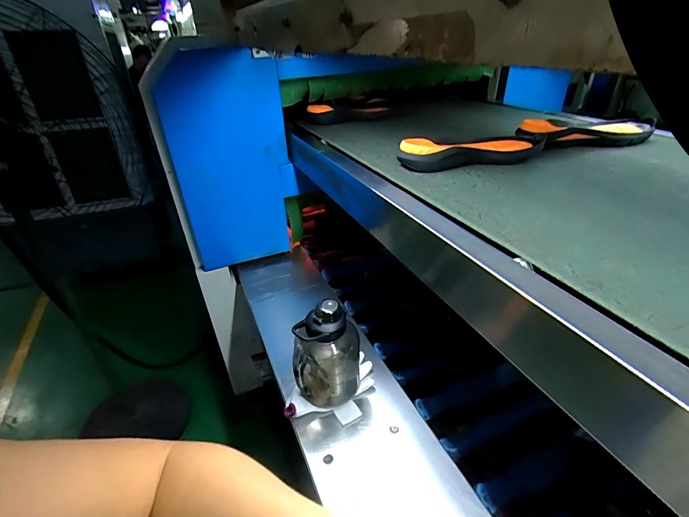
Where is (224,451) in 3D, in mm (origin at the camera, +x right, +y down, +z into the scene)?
(-95, 152, 285)

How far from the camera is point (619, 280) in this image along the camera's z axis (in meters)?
0.383

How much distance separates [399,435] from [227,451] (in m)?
0.478

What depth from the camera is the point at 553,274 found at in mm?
398

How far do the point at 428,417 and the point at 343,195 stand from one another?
0.501 metres

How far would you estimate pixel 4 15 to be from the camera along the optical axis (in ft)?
1.959

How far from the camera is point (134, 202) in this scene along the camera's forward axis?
191.5cm

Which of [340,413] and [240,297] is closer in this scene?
[340,413]

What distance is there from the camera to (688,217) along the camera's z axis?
48.5cm

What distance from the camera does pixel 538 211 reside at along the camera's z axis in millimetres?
523

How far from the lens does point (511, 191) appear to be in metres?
0.590

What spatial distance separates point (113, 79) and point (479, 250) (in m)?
1.274

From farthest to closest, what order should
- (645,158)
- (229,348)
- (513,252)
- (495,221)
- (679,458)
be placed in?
1. (229,348)
2. (645,158)
3. (679,458)
4. (495,221)
5. (513,252)

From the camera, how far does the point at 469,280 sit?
75.8 centimetres

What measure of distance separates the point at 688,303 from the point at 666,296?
17mm

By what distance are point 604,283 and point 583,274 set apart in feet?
0.067

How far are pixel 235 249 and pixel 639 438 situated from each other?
1.497m

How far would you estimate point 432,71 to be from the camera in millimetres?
1025

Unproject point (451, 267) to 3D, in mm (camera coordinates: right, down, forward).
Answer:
(227, 20, 764)

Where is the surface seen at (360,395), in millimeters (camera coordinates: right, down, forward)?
(34, 287, 753)

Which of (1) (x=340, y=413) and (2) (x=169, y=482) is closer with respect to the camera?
(2) (x=169, y=482)

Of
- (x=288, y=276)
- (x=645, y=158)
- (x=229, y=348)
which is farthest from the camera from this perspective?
(x=229, y=348)

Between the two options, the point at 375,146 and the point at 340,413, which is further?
the point at 375,146
